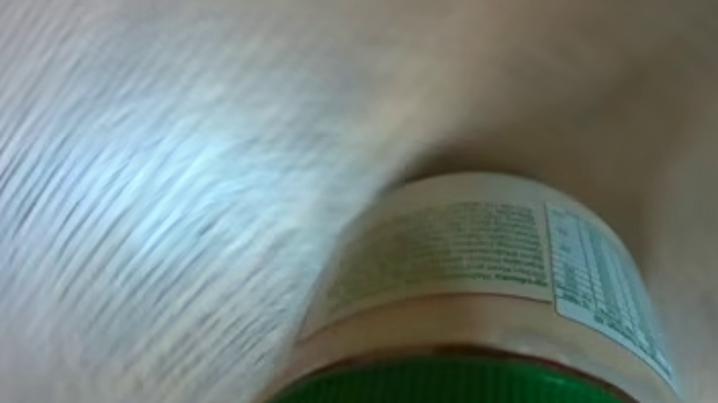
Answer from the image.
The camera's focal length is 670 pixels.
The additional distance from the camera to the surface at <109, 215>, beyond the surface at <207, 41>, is 0.9in.
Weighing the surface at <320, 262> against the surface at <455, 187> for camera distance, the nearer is the surface at <455, 187>.
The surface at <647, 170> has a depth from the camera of 4.6in.
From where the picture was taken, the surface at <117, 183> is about 6.1in away.
